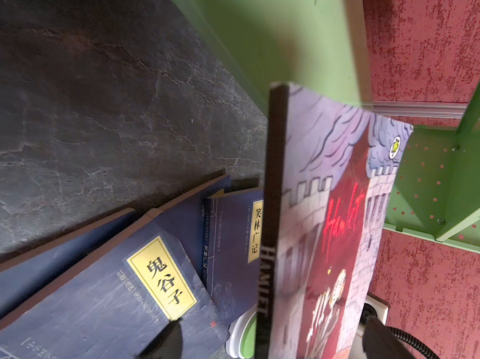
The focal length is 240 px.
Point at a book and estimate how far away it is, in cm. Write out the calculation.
Location: (234, 210)
Opposite edges: (232, 322), (234, 191)
Apparent size = √((234 − 232)² + (322 − 191)²) = 131 px
Real size ≈ 18.6 cm
Depth = focal length × real size / apparent size = 240 × 18.6 / 131 = 34.1 cm
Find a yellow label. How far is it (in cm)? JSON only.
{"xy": [153, 264], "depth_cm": 21.3}
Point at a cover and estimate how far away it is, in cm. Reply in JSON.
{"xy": [69, 345], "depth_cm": 17.6}
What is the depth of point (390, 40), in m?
0.57
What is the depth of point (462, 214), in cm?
26.4
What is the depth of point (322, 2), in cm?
18.6
